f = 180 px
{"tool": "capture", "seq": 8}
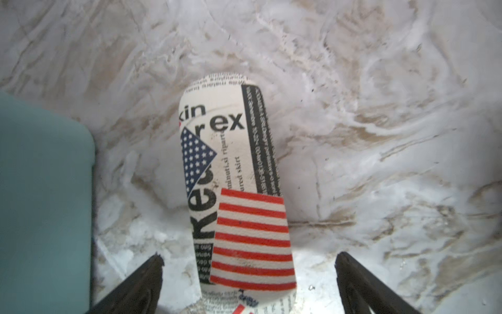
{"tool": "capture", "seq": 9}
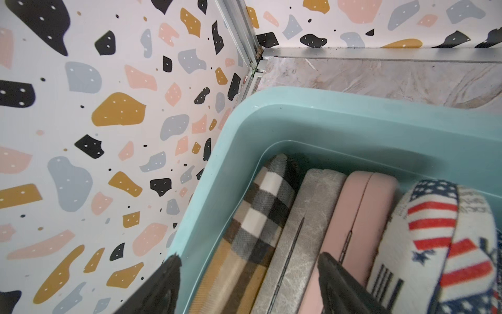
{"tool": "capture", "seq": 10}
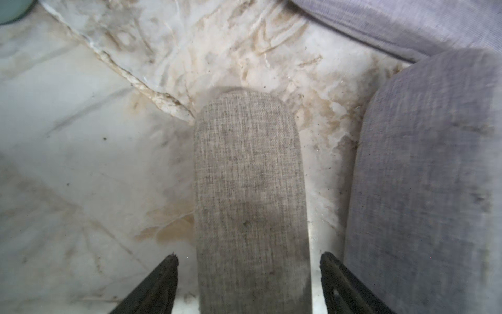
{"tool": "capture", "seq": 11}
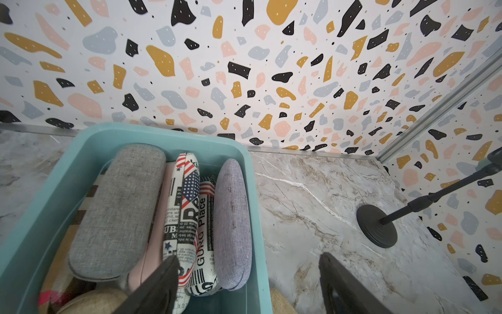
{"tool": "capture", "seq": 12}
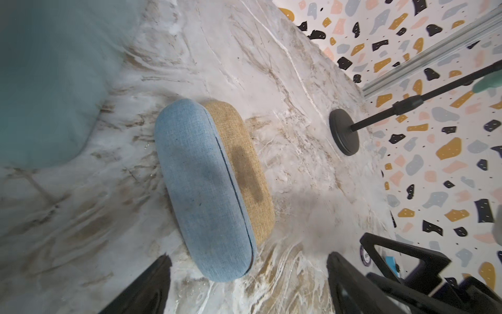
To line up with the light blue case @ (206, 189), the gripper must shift left.
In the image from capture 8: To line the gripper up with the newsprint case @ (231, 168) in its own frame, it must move 3.5 cm up.
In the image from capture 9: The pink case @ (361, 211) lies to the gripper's right.
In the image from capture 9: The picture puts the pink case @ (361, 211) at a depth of 11.0 cm.
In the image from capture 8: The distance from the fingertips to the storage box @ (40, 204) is 13.3 cm.
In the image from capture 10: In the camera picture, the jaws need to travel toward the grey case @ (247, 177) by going up.
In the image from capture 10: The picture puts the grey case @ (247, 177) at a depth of 8.8 cm.
